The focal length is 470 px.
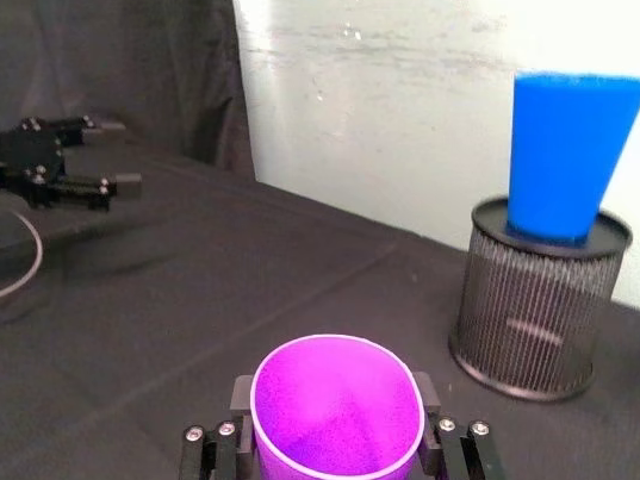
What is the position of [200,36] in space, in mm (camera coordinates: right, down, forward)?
(-229, -392, 887)

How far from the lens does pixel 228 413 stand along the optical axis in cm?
26.4

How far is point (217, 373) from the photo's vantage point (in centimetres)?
29.5

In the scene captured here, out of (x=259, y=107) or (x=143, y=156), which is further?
(x=259, y=107)

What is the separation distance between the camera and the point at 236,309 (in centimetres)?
36.2

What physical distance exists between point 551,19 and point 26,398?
0.701 meters

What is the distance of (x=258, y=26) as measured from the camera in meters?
0.970

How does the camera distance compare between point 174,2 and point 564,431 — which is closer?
point 564,431

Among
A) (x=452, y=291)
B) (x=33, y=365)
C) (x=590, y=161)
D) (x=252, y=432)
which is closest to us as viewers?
(x=252, y=432)

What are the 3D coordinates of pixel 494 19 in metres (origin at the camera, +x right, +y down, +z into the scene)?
(0.243, -0.309, 0.664)

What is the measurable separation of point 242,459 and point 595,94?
0.219 m

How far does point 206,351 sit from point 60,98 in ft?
2.143

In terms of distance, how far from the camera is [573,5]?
597 mm

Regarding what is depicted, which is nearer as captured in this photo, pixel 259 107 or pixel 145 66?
pixel 145 66

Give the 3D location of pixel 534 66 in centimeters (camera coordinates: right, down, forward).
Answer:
(29.1, -23.7, 64.8)

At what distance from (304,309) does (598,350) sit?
0.678ft

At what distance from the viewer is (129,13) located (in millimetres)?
786

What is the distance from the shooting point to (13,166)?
31.7 centimetres

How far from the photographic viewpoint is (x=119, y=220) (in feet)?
1.704

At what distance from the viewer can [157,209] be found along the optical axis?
556 mm

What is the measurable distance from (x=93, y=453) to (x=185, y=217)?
0.330 meters

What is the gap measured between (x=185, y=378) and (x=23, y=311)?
16.1cm

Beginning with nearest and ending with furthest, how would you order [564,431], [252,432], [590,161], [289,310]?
1. [252,432]
2. [590,161]
3. [564,431]
4. [289,310]
